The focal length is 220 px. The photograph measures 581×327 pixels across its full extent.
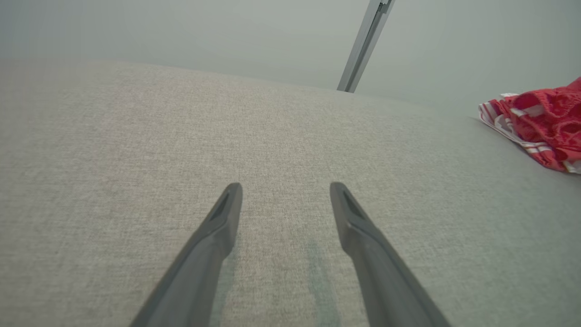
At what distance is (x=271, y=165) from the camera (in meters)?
0.167

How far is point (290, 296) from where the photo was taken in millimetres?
106

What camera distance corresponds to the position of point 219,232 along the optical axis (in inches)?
3.01

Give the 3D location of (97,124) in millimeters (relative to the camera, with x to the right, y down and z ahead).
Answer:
(-147, -37, 165)

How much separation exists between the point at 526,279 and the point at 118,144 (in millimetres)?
303

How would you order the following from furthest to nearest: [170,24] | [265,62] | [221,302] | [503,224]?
[265,62]
[170,24]
[503,224]
[221,302]

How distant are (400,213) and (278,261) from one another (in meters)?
0.098

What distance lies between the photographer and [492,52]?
65.3 cm

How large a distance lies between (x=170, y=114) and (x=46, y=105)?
0.099 m

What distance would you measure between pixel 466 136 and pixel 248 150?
0.312 metres

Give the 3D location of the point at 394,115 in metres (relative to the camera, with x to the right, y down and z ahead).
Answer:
(0.143, -0.078, 0.301)

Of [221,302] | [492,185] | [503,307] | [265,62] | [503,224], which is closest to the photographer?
[221,302]

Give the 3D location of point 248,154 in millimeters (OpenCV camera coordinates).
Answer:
(-31, -14, 172)

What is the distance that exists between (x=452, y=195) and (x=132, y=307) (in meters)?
0.234

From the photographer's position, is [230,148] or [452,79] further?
[452,79]

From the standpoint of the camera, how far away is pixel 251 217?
13.2 cm

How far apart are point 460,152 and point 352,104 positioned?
14.3 cm

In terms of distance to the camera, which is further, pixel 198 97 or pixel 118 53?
pixel 118 53

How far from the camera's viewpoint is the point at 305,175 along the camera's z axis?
0.549ft

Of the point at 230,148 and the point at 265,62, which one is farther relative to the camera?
the point at 265,62

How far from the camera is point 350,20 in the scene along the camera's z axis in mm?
536

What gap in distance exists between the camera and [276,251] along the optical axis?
0.120 m

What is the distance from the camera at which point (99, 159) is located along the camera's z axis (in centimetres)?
14.1
